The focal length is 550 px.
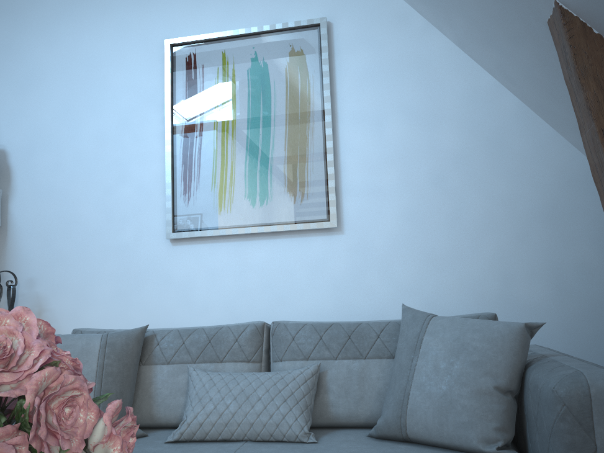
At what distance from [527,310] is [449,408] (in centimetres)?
114

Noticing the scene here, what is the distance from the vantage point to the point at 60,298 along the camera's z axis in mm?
3198

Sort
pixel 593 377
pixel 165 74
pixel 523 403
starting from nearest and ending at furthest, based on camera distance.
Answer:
pixel 593 377, pixel 523 403, pixel 165 74

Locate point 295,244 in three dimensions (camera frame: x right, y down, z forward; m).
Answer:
(-0.04, 0.10, 2.97)

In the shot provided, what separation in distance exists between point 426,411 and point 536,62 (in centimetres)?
159

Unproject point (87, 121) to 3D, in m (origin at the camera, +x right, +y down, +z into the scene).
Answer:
(-1.29, -0.63, 3.32)

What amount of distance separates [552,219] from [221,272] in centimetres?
174

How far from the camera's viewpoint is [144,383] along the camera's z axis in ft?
7.56

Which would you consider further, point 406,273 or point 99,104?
point 99,104

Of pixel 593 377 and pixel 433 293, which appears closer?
pixel 593 377

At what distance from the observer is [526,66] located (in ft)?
8.26

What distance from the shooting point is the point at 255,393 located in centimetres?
204

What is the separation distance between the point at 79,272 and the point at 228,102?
131 cm

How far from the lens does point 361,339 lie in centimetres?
221

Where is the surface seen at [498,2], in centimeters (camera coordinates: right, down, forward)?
(82, -93, 229)

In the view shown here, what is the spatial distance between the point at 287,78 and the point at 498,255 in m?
1.48

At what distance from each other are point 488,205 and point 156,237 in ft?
5.96

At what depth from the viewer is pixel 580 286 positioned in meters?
2.67

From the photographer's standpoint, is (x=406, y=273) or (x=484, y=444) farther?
(x=406, y=273)

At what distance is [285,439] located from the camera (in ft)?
6.38

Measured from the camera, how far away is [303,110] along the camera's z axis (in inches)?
119

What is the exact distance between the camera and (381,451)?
5.86ft

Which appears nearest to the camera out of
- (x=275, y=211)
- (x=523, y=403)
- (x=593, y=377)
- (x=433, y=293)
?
(x=593, y=377)
